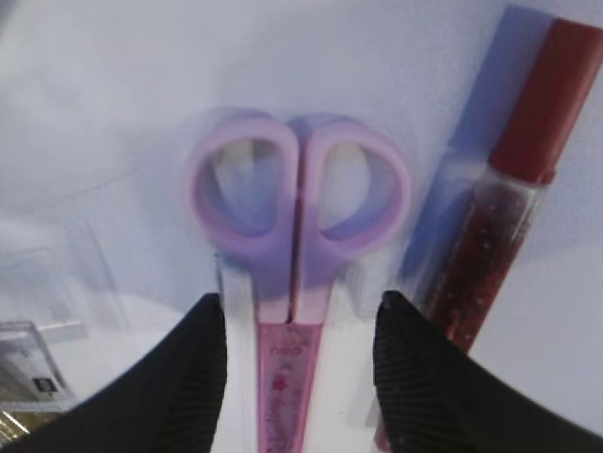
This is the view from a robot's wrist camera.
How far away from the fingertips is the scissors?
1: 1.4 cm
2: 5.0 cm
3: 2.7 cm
1
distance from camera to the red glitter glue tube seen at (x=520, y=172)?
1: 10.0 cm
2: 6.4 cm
1
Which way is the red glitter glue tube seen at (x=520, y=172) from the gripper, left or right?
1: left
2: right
2
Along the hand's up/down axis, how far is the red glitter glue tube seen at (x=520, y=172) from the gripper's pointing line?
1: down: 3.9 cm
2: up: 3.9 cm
2
